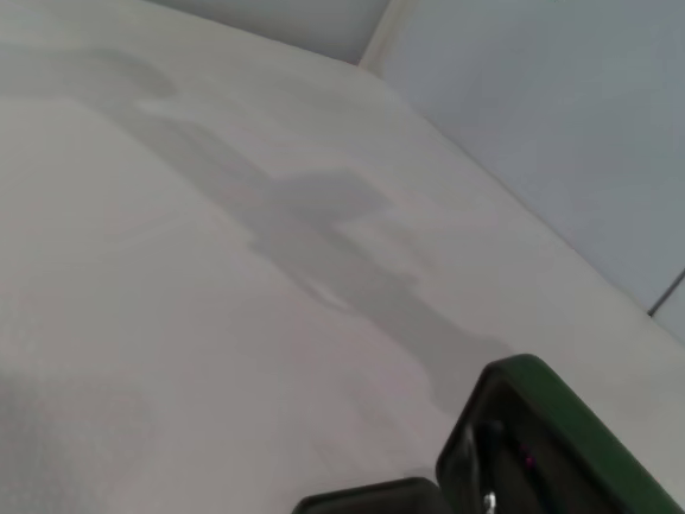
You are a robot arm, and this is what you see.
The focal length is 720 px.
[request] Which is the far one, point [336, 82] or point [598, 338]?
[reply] point [336, 82]
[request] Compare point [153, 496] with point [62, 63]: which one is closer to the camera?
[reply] point [153, 496]
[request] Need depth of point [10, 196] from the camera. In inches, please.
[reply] 12.0
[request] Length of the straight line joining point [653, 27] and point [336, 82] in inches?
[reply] 10.5
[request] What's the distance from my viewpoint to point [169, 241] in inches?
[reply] 13.0
